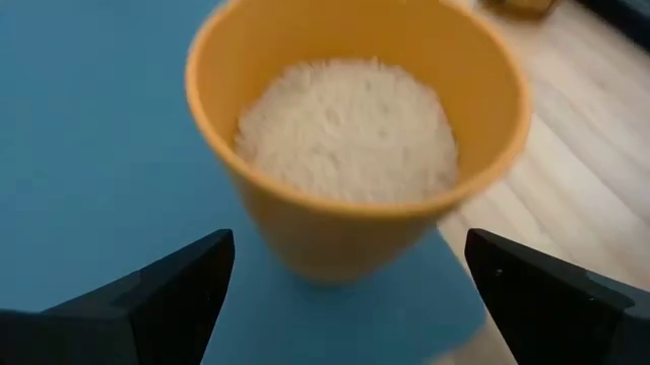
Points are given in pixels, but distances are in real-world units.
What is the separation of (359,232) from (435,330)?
104 millimetres

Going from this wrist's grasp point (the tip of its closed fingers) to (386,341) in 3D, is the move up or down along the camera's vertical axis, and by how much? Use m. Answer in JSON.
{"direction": "down", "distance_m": 0.052}

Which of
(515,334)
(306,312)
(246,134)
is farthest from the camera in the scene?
(306,312)

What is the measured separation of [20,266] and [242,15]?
0.16 metres

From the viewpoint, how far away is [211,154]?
0.19 metres

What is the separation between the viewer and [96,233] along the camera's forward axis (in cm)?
16.1

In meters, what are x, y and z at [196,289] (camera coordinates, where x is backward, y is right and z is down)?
(-0.081, -0.031, 0.026)

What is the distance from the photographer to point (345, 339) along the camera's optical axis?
0.481 ft

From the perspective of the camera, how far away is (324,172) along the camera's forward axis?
9.6 cm

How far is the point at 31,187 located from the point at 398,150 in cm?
18.8

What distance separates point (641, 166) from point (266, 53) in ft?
0.80

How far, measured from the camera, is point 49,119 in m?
0.19

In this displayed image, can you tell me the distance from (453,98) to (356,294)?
9.8cm

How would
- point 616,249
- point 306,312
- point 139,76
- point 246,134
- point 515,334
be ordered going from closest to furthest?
point 515,334 < point 246,134 < point 306,312 < point 616,249 < point 139,76

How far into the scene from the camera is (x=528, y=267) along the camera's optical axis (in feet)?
0.26

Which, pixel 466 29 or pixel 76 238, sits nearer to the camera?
pixel 466 29

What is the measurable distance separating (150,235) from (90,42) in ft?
0.51

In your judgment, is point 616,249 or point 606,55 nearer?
point 616,249

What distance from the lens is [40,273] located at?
0.492 feet

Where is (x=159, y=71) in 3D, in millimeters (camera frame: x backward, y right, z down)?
(-213, -106, -73)

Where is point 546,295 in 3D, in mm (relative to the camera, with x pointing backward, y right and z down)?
(-74, 51, 25)

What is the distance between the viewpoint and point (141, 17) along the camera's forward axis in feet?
0.78

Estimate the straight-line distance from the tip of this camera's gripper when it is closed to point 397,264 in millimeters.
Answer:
65

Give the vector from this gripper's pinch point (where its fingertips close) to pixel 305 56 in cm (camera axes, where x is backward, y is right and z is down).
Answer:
(-0.6, -1.7, -6.3)

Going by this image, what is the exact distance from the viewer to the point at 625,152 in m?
0.21

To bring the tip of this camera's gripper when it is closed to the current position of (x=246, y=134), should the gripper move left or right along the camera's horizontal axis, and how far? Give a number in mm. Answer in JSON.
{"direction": "left", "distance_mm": 35}

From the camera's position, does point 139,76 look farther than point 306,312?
Yes
